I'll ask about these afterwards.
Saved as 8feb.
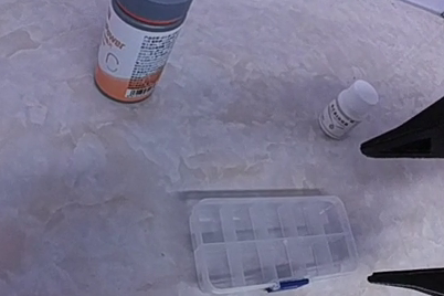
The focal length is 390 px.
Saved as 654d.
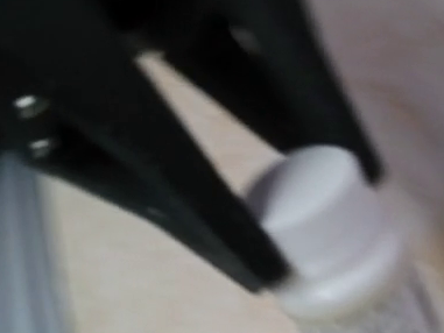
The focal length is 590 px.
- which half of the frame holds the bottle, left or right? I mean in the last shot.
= right
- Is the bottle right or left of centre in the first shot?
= right
